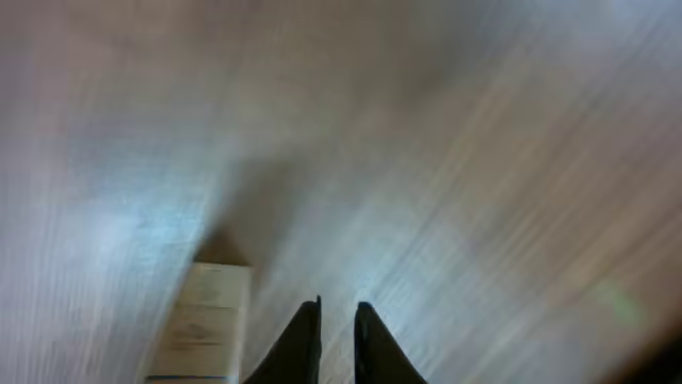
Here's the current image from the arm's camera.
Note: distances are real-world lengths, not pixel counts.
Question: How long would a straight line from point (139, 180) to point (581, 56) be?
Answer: approx. 7.4 in

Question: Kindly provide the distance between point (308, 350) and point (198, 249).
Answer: approx. 4.5 in

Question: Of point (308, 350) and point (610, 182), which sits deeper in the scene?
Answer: point (610, 182)

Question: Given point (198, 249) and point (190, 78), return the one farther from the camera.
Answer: point (198, 249)

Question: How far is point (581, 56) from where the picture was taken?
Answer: approx. 5.3 in

